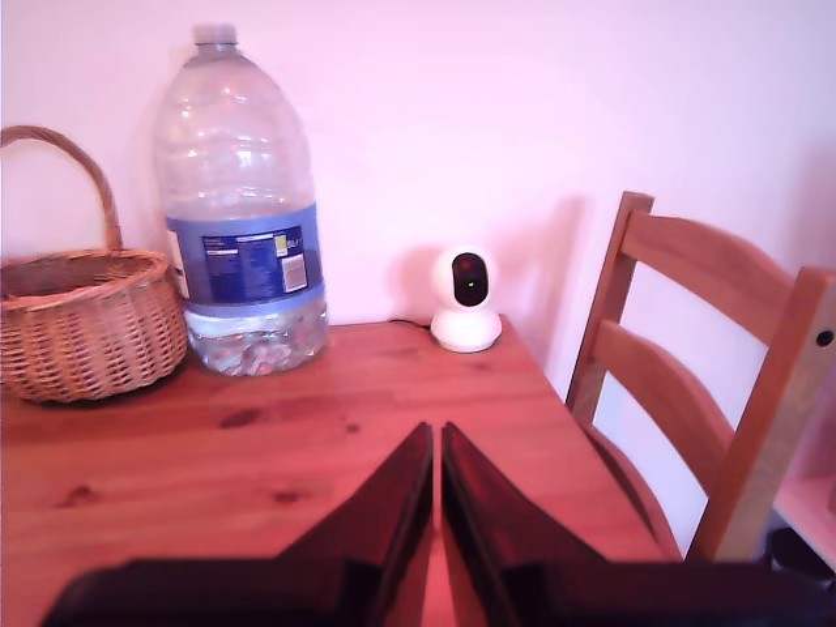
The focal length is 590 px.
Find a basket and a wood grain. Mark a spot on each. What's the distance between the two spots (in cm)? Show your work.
Basket: pixel (94, 327), depth ≈ 56.8 cm
Wood grain: pixel (729, 273), depth ≈ 48.1 cm
Offset across the image ≈ 56.4 cm
Depth offset = 56.8 - 48.1 = 8.7 cm
Total distance = sqrt(offset across the image^2 + depth offset^2) = sqrt(56.4^2 + 8.7^2) = 57.1 cm
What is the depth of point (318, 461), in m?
0.500
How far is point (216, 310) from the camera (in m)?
0.613
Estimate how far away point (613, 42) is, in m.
0.682
